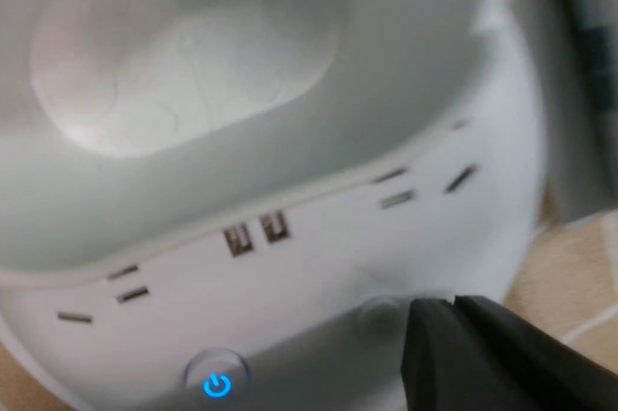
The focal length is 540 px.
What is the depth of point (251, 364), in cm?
13.4
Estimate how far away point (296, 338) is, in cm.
13.3
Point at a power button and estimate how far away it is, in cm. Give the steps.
Position in the image: (217, 376)
Edges: (189, 391), (244, 361)
Apparent span = sqrt((244 - 189)^2 + (391 - 361)^2) = 63 px
Physical span ≈ 1.6 cm
Depth = focal length * physical span / apparent span = 540 * 1.6 / 63 = 13.7 cm
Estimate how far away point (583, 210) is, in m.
0.151
